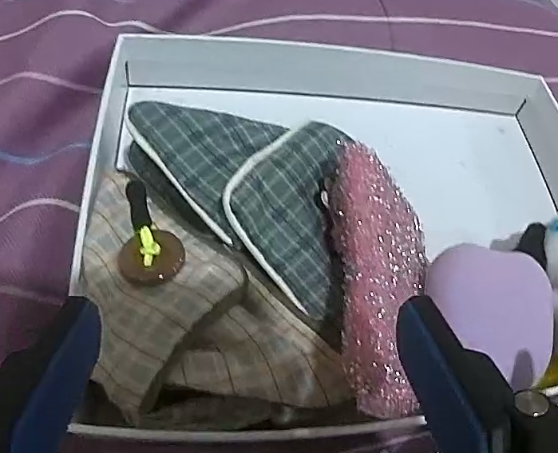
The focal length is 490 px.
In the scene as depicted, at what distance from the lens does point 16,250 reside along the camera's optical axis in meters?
0.180

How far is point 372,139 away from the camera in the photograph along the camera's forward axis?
27.1cm

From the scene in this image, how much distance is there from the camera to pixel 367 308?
0.516 ft

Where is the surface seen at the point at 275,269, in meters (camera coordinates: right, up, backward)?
(-0.001, -0.016, -0.179)

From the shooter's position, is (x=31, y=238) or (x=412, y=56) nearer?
(x=31, y=238)

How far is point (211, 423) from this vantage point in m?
0.154

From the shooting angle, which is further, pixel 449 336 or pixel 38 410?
pixel 449 336

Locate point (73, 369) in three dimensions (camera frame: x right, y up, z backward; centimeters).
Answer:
(-4.2, -3.0, -9.2)

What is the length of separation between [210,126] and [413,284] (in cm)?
10.0

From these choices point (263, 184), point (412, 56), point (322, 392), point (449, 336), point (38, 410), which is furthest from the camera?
point (412, 56)

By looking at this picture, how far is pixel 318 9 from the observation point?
0.951 ft

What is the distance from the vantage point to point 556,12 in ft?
1.189

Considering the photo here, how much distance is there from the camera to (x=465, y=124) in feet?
0.956

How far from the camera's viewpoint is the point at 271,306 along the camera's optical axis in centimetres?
17.5

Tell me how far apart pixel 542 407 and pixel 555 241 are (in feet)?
0.508

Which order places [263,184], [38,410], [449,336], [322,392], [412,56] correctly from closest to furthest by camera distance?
[38,410], [449,336], [322,392], [263,184], [412,56]

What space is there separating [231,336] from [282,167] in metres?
0.066

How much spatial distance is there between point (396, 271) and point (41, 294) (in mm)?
134

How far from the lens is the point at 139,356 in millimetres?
149

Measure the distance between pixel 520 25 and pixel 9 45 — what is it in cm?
35.9

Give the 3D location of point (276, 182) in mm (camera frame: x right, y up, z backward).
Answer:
(-1, 16, -183)

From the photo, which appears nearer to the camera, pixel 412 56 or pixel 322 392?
pixel 322 392

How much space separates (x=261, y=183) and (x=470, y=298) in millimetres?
93
